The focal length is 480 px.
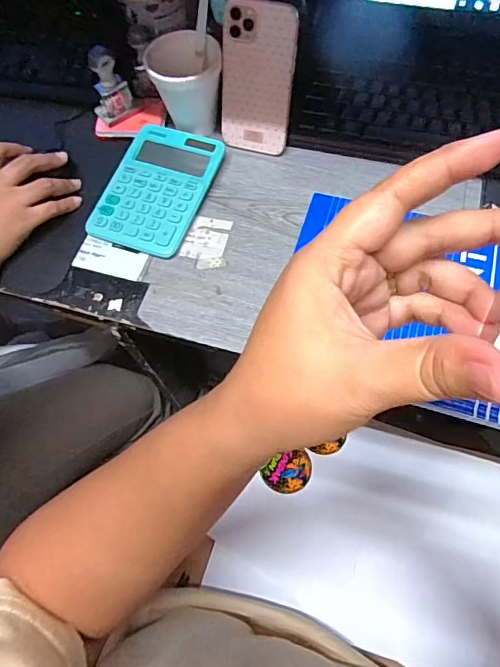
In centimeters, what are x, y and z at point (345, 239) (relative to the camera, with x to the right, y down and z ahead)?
(3.5, -3.4, 17.1)

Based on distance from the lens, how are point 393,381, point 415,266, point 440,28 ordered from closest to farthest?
1. point 393,381
2. point 415,266
3. point 440,28

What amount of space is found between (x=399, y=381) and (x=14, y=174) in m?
0.45

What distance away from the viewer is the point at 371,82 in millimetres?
505

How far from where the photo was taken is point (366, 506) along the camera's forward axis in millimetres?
521

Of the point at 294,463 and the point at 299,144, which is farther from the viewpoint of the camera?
the point at 294,463

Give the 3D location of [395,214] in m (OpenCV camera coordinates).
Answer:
(0.053, -0.043, 0.168)

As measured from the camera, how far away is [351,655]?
438 mm

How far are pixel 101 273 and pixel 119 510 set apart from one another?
0.919ft

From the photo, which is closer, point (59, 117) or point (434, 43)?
point (434, 43)

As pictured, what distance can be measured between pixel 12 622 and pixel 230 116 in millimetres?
469

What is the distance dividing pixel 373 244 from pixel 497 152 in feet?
0.17

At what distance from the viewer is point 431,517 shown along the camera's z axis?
0.50m

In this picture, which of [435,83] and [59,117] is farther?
[59,117]

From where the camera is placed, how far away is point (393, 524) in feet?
1.66

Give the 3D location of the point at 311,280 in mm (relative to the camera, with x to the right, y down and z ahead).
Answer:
(23, -20, 176)

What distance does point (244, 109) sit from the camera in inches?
19.55

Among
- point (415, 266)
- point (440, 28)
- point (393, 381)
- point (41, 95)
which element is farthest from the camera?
point (41, 95)

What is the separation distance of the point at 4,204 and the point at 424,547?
53.2 cm

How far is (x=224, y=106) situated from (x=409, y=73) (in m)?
0.21

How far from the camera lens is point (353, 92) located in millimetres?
503

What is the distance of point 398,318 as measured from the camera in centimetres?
21.3

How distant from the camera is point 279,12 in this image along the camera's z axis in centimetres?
42.0
